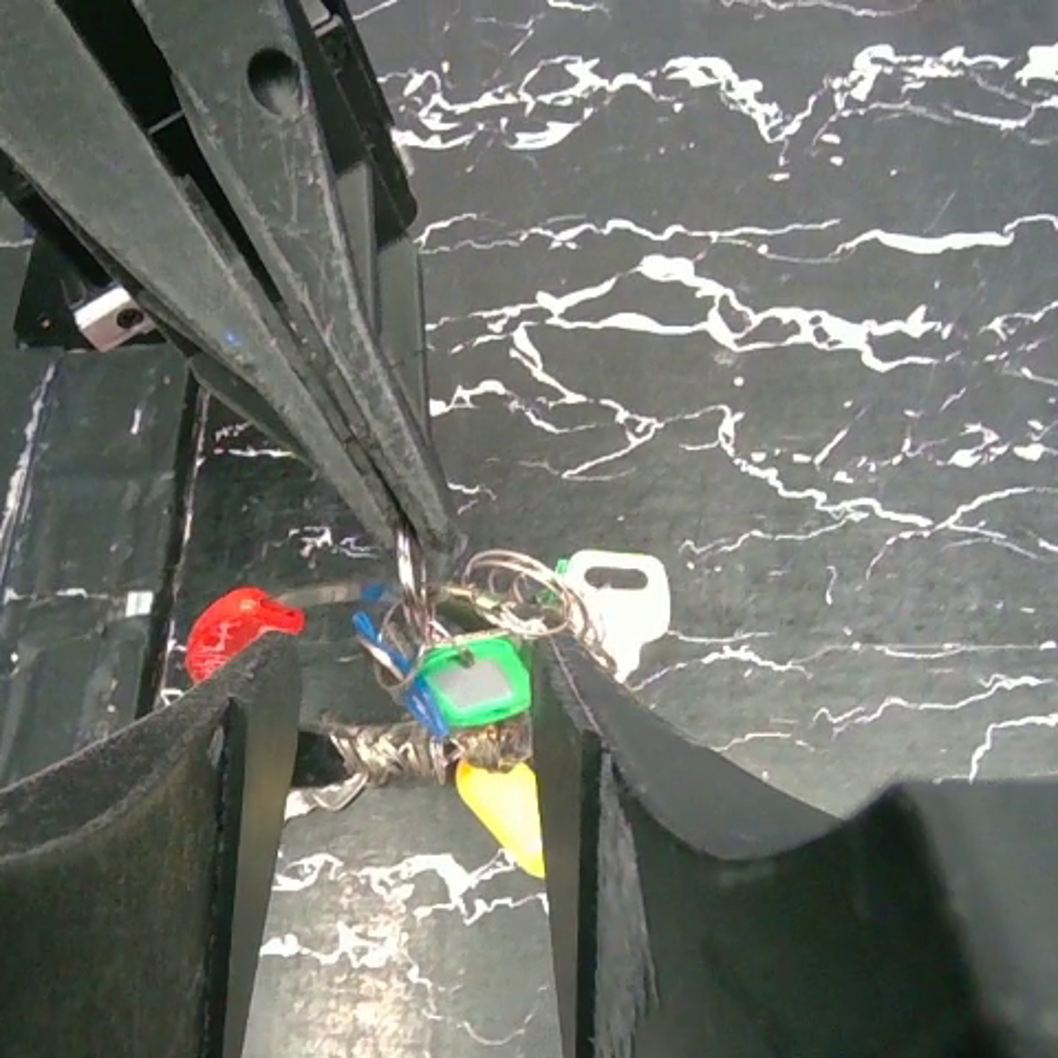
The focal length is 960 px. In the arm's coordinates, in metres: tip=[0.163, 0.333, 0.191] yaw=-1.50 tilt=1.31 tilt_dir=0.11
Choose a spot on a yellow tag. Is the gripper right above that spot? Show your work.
Yellow tag: at (501, 792)
Spot straight below the gripper: (504, 815)
Gap right in the picture ~ -0.001 m
Gap up in the picture ~ 0.007 m
Picture right, in the arm's axes = (cos(yaw), sin(yaw)) = (cos(-1.50), sin(-1.50)) = (0.071, -0.997)
Picture up, in the arm's axes = (-sin(yaw), cos(yaw)) = (0.997, 0.071)
Move = gap right * picture right + gap up * picture up = -0.001 * (0.071, -0.997) + 0.007 * (0.997, 0.071) = (0.007, 0.001) m
Target = tip + move = (0.163, 0.333) + (0.007, 0.001) = (0.170, 0.334) m
Length of the move = sqrt(0.007**2 + 0.001**2) = 0.007 m
Lined up (within 0.02 m)? 0.007 < 0.02, so yes
